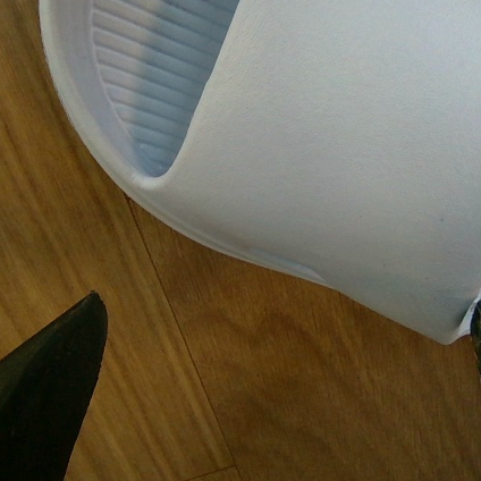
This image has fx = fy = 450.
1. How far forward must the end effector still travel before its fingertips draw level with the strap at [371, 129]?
0.7 centimetres
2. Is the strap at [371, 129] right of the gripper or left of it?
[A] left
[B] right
B
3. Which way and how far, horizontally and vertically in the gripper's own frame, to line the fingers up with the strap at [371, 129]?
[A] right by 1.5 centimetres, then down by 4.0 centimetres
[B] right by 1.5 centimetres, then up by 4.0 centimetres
B
